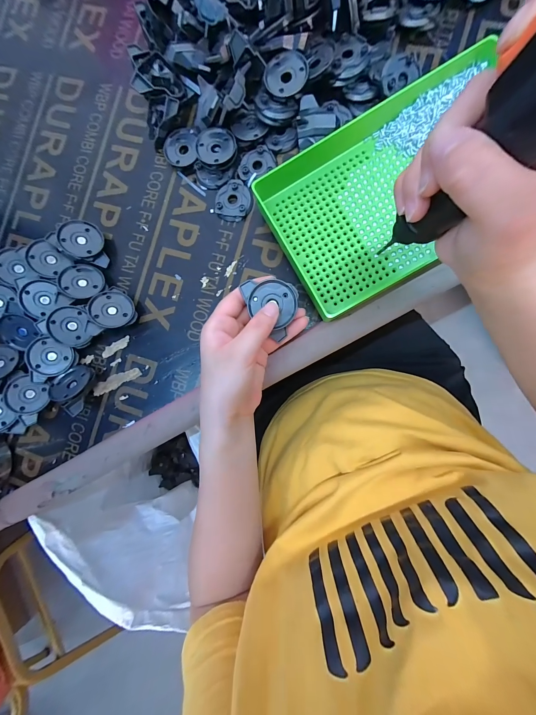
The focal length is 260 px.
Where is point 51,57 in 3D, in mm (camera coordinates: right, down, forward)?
(-269, -374, 328)

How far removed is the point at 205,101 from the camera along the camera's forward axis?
0.266m

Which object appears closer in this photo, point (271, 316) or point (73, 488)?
point (271, 316)

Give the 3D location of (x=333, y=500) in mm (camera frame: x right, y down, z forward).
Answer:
(66, 145, 267)

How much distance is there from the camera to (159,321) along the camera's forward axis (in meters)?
0.290

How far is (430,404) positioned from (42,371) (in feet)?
1.420

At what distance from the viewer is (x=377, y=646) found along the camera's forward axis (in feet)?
0.537

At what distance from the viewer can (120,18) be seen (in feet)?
1.042

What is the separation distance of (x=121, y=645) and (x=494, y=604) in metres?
1.799

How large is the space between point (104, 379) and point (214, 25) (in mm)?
374

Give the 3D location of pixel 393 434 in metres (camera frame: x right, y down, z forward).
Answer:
(0.134, 0.082, 0.282)

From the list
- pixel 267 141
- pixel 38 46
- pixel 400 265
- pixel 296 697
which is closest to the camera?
pixel 296 697

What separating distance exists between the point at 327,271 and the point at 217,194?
0.149 meters

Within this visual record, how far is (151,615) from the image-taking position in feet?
1.163

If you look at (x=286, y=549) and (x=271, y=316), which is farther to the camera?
(x=286, y=549)

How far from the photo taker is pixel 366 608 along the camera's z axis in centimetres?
18.5

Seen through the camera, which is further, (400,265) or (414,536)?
(400,265)

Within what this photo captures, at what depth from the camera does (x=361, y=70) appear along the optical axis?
0.864 feet

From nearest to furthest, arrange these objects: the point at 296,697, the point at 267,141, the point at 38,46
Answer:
the point at 296,697 < the point at 267,141 < the point at 38,46

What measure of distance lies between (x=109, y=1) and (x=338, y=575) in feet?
2.183

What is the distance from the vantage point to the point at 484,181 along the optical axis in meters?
0.110

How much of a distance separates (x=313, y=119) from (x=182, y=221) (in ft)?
0.552

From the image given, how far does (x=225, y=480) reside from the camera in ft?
0.793
